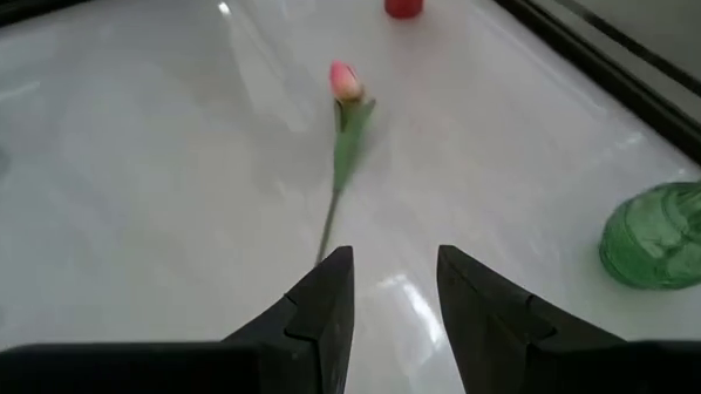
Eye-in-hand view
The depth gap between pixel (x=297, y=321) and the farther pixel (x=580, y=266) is 0.250 metres.
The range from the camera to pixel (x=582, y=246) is 0.323 metres.
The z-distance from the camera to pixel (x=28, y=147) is 0.441 metres.
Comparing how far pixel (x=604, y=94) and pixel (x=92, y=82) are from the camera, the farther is pixel (x=92, y=82).
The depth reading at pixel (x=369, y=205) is 0.362 metres.
